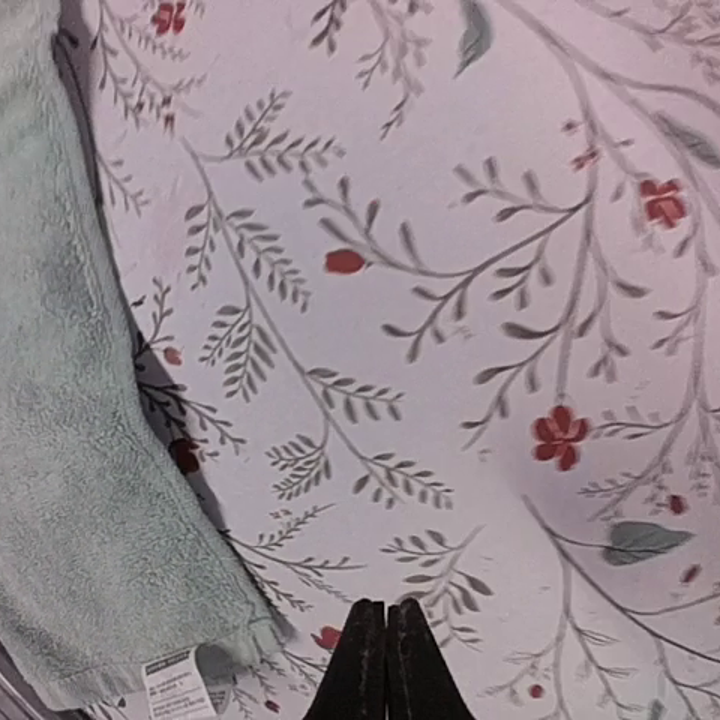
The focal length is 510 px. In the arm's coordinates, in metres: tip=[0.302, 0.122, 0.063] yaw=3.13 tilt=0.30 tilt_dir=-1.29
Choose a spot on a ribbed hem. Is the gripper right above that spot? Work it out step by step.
Ribbed hem: at (251, 644)
Going straight down, the gripper lands at: (400, 503)
Error right in the image ≈ -0.055 m
Error up in the image ≈ -0.063 m
Image right, in the arm's axes = (cos(yaw), sin(yaw)) = (cos(3.13), sin(3.13)) = (-1.000, 0.012)
Image up, in the arm's axes = (-sin(yaw), cos(yaw)) = (-0.012, -1.000)
Move = error right * image right + error up * image up = -0.055 * (-1.000, 0.012) + (-0.063) * (-0.012, -1.000) = (0.056, 0.062) m
Goal = tip + move = (0.302, 0.122) + (0.056, 0.062) = (0.358, 0.184) m
Length of the move = sqrt(0.056^2 + 0.062^2) = 0.084 m
Lined up (within 0.02 m)? 0.084 >= 0.02, so no
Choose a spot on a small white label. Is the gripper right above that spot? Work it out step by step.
Small white label: at (177, 696)
Going straight down, the gripper lands at: (400, 503)
Error right in the image ≈ -0.082 m
Error up in the image ≈ -0.082 m
Image right, in the arm's axes = (cos(yaw), sin(yaw)) = (cos(3.13), sin(3.13)) = (-1.000, 0.012)
Image up, in the arm's axes = (-sin(yaw), cos(yaw)) = (-0.012, -1.000)
Move = error right * image right + error up * image up = -0.082 * (-1.000, 0.012) + (-0.082) * (-0.012, -1.000) = (0.083, 0.081) m
Goal = tip + move = (0.302, 0.122) + (0.083, 0.081) = (0.385, 0.203) m
Length of the move = sqrt(0.083^2 + 0.081^2) = 0.116 m
Lined up (within 0.02 m)? 0.116 >= 0.02, so no
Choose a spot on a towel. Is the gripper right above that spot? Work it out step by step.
Towel: at (95, 563)
Going straight down, the gripper lands at: (400, 503)
Error right in the image ≈ -0.118 m
Error up in the image ≈ -0.036 m
Image right, in the arm's axes = (cos(yaw), sin(yaw)) = (cos(3.13), sin(3.13)) = (-1.000, 0.012)
Image up, in the arm's axes = (-sin(yaw), cos(yaw)) = (-0.012, -1.000)
Move = error right * image right + error up * image up = -0.118 * (-1.000, 0.012) + (-0.036) * (-0.012, -1.000) = (0.118, 0.035) m
Goal = tip + move = (0.302, 0.122) + (0.118, 0.035) = (0.420, 0.157) m
Length of the move = sqrt(0.118^2 + 0.035^2) = 0.123 m
Lined up (within 0.02 m)? 0.123 >= 0.02, so no
